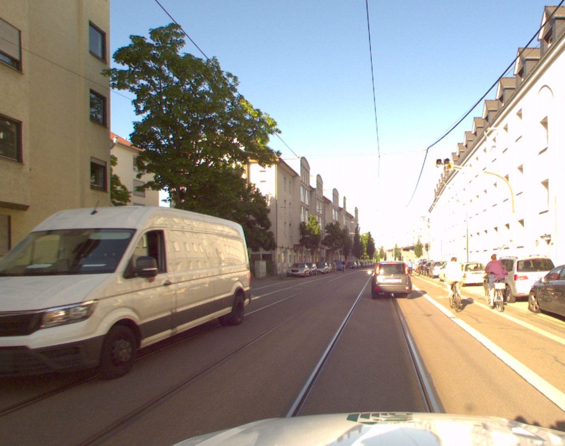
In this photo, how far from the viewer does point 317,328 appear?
9124 mm

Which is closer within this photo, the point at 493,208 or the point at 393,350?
the point at 393,350

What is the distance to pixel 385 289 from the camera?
48.9ft

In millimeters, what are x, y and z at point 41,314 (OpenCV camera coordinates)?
(-2930, 1168, 5834)

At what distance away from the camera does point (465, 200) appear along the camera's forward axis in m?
36.9

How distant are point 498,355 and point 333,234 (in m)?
61.5

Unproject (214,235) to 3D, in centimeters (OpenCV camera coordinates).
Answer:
(-140, 30, 948)

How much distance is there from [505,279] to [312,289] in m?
12.8

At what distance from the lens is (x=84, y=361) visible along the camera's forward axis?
18.7ft

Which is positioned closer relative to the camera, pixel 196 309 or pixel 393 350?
pixel 393 350

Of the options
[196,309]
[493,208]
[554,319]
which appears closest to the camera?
[196,309]

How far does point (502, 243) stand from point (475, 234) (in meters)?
7.81

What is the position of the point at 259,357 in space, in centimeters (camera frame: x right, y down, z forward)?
(-33, 213, 657)

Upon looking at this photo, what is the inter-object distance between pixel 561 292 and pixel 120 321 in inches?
356

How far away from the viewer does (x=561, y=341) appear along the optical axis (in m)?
6.70

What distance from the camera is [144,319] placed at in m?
6.76

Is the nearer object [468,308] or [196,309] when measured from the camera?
[196,309]

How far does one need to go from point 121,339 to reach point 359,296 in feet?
40.9

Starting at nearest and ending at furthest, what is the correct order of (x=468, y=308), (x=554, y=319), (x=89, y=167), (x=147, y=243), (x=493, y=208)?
(x=147, y=243) < (x=554, y=319) < (x=468, y=308) < (x=89, y=167) < (x=493, y=208)

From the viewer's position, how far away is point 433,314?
10.5 metres

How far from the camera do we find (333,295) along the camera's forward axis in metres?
17.5

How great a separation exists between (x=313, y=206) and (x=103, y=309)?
59.9 meters

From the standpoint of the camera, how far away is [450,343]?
676cm
